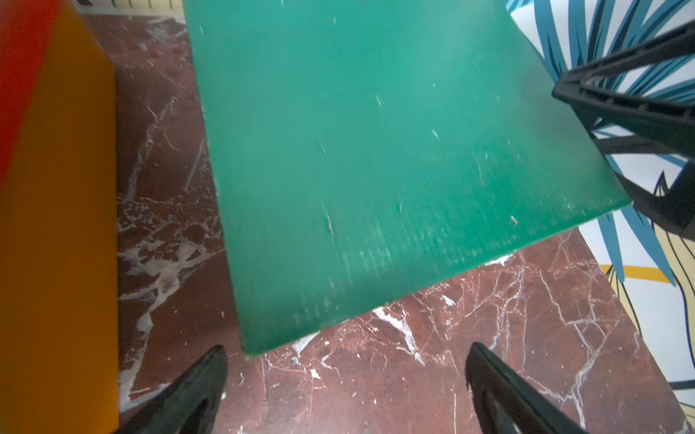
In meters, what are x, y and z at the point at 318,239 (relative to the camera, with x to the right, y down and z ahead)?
(-0.013, 0.010, 0.109)

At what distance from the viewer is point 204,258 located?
19.8 centimetres

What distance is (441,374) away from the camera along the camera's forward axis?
8.39 inches

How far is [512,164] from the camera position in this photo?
154 mm

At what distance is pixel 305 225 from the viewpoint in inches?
4.32

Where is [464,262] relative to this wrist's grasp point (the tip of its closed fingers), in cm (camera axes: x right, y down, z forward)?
(5.9, -2.9, 2.7)

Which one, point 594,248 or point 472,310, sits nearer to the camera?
point 472,310

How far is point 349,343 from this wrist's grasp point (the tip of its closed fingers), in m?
0.12

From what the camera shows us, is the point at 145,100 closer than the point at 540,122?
No

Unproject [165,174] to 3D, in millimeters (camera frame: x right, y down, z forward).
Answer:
(-158, -34, 212)

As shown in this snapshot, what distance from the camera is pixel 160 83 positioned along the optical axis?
23.9 cm

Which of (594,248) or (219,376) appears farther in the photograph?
(594,248)

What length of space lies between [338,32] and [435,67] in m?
0.07

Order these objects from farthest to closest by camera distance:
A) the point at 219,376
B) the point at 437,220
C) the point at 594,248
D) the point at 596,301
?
the point at 594,248
the point at 596,301
the point at 437,220
the point at 219,376

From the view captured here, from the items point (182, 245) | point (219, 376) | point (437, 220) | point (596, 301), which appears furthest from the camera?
point (596, 301)

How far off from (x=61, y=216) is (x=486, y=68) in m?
0.29

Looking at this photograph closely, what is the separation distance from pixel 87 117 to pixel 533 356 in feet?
1.40

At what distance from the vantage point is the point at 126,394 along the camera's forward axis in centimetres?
15.9

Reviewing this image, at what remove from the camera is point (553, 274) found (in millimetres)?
281

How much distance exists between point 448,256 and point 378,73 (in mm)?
112

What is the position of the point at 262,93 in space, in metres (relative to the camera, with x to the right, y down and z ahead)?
(-0.045, -0.061, 0.129)

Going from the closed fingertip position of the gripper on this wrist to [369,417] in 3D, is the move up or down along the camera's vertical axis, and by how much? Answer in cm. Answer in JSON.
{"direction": "down", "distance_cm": 9.6}

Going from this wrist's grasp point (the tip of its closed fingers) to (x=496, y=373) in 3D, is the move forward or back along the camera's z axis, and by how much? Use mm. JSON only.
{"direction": "back", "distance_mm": 18}

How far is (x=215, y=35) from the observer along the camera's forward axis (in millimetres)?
133

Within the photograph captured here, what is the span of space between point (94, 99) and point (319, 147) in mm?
201

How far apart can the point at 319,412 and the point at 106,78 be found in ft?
1.04

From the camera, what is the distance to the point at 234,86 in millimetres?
126
